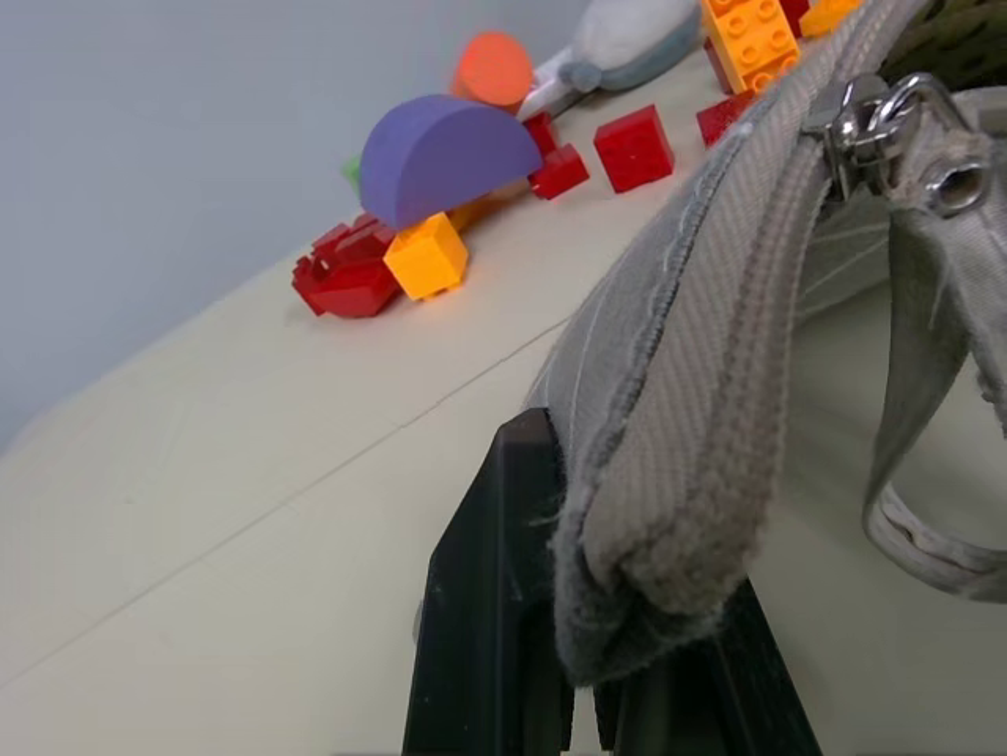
Would you mind estimating how wide the purple half-round block is? (in cm) Roughly is fine.
=> 6 cm
Give me the longest visible dimension of the purple half-round block. (in cm) Roughly is fine.
=> 9 cm
What depth does the camera see the purple half-round block at? (in cm) Roughly is fine.
=> 33 cm
